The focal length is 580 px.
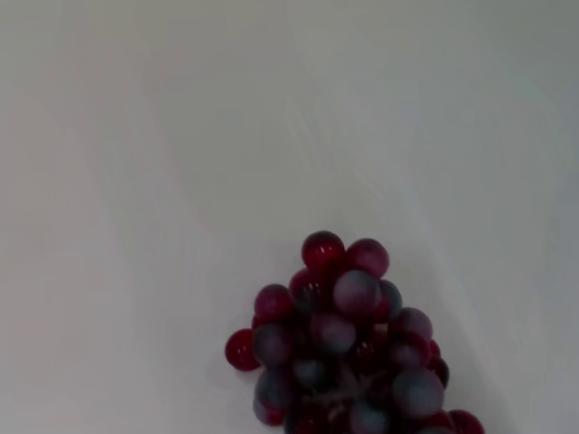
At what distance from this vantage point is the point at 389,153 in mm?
342

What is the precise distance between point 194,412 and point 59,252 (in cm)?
11.9

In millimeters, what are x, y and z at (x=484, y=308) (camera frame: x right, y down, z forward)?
(105, 49, 313)

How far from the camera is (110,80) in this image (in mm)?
362

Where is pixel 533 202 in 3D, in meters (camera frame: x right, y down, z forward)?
(0.137, -0.008, 0.328)

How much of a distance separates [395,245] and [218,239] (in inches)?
3.93

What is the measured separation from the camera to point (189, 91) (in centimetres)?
35.7

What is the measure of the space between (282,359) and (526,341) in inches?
5.30

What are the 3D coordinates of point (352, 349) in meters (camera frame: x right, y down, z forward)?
(0.028, 0.058, 0.255)

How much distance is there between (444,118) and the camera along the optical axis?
0.35m

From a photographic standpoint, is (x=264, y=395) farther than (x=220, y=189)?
No

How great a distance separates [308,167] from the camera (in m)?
0.34

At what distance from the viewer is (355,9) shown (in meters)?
0.37

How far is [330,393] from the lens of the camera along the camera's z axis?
0.25 metres

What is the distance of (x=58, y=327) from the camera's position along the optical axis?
310mm

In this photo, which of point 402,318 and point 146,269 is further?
point 146,269

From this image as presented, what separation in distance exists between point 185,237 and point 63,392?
10.2 centimetres

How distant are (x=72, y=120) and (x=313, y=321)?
7.95 inches

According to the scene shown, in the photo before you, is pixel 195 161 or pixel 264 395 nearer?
pixel 264 395

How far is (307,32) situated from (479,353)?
0.22 meters

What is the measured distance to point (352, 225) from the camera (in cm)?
33.0
